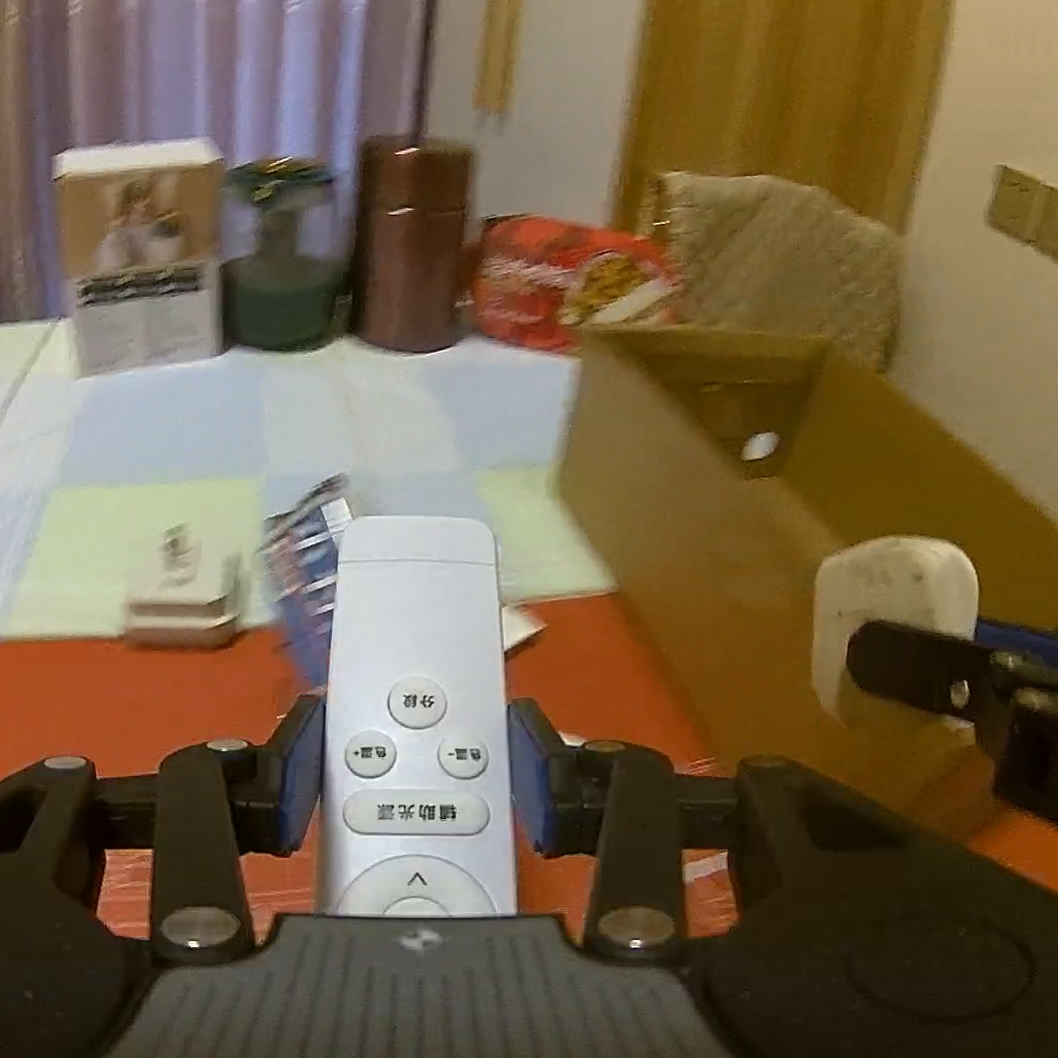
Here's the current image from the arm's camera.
Would getting the white remote to the cardboard box located at [713, 543] involve moving it closer to the camera or farther from the camera?
farther
Toward the brown canister: does the white remote go closer to the camera or farther from the camera?
farther
Which horizontal direction does the cardboard box located at [713, 543] take toward the brown canister in this image, right or left?
left
If the robot picked up the cardboard box located at [713, 543], which horizontal direction would it need to carry it to reach the white remote?
left
Relative to the cardboard box located at [713, 543], is the white remote up or down in the image?
down
To place the brown canister at the white remote, would a person move it down or up in the picture?
down
Check this for me: is the brown canister wider than 0.2 m?
no
